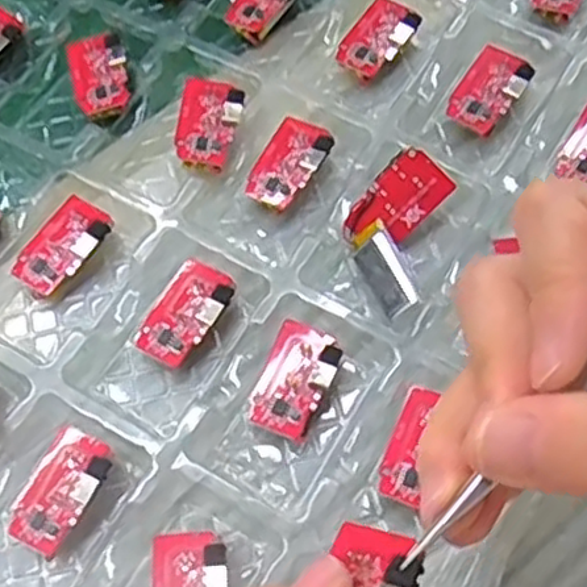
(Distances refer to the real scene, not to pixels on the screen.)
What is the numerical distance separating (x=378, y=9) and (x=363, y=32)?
0.041ft

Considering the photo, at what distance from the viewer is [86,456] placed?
0.245m

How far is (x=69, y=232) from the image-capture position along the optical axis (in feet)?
0.918

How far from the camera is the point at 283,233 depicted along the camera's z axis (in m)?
0.287

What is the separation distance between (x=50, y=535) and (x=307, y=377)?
0.090 meters

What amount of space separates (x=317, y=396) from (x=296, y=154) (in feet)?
0.290

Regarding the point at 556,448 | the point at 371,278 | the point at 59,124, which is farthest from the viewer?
the point at 59,124

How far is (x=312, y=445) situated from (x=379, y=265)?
6.3 centimetres

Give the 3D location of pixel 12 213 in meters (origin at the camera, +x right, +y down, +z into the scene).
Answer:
(-0.101, -0.029, 0.296)

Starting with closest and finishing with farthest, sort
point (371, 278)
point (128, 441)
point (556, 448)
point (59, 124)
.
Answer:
point (556, 448) → point (128, 441) → point (371, 278) → point (59, 124)

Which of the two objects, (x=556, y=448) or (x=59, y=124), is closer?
(x=556, y=448)

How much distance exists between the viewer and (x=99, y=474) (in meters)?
0.241

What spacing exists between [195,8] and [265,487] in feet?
0.659

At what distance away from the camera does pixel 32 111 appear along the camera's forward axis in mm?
321

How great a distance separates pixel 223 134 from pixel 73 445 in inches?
4.73

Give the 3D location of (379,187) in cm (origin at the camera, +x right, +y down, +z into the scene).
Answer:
(2.9, -3.6, 27.9)

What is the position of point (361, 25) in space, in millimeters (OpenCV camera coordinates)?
(26, -101, 315)

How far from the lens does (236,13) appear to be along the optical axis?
0.321 meters

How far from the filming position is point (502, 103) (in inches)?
11.70

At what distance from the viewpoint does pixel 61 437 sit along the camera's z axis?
253mm

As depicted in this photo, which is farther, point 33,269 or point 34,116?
point 34,116

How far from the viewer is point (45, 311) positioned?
27.9 cm

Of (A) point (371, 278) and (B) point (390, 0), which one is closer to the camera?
(A) point (371, 278)
